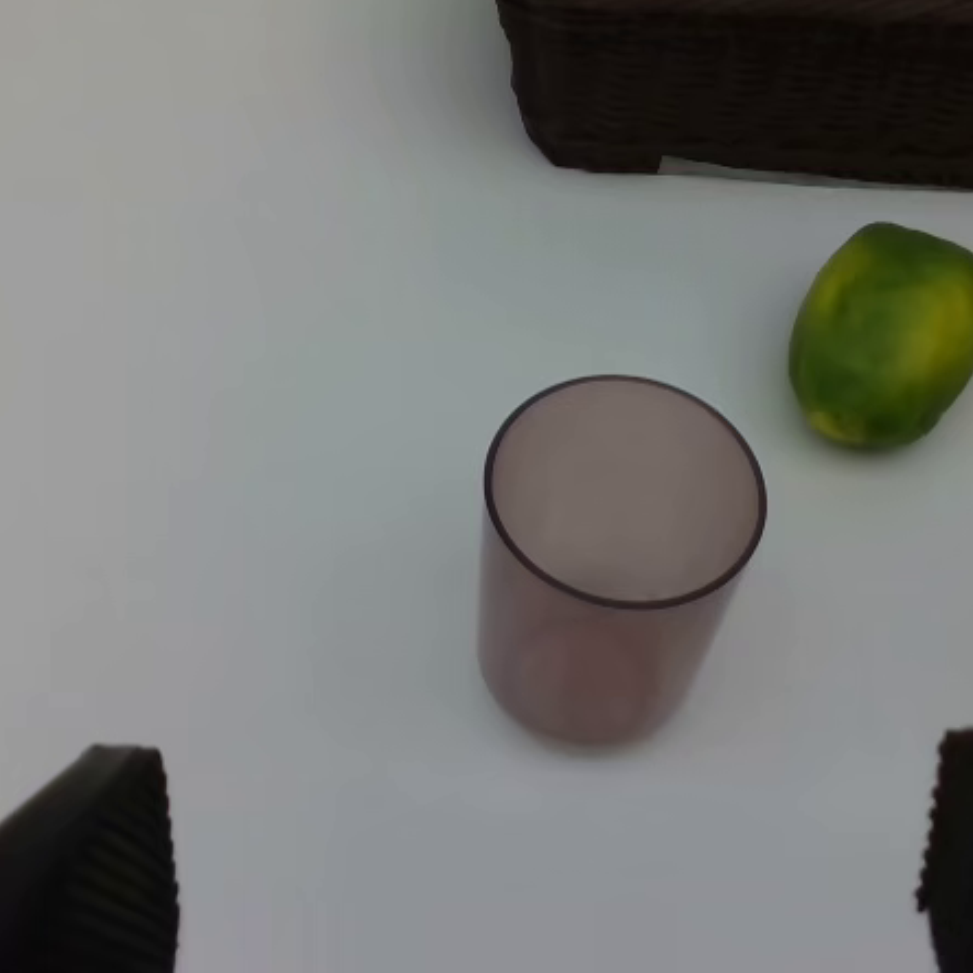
(1) What gripper opening do I need for the green fruit, in millimetres? Format: JSON
Solution: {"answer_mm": 60}
(2) Can you tell how far the dark basket is from the camera, in millimetres? Format: JSON
Solution: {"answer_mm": 488}
(3) Estimate the camera's range to the green fruit. In millimetres, please. Format: JSON
Solution: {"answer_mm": 428}
